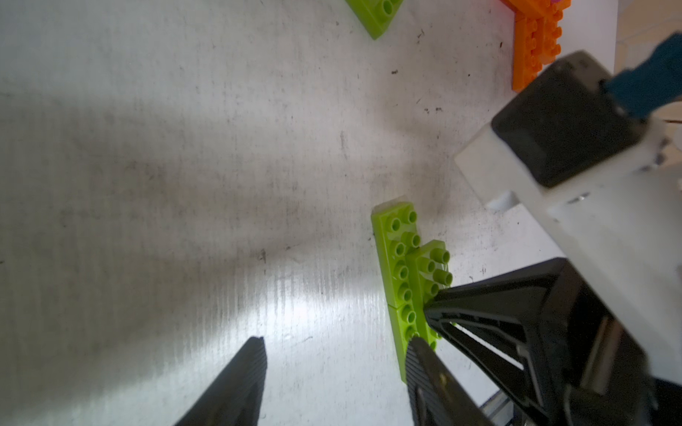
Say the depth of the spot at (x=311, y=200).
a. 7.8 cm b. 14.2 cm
b. 14.2 cm
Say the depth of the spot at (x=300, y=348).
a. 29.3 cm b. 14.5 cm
b. 14.5 cm
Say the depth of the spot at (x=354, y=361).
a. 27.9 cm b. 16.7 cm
b. 16.7 cm
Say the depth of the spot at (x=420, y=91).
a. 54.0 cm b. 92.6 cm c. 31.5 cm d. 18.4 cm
d. 18.4 cm
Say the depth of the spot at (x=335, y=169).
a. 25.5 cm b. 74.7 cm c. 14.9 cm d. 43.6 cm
c. 14.9 cm
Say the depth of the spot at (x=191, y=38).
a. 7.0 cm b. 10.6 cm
b. 10.6 cm
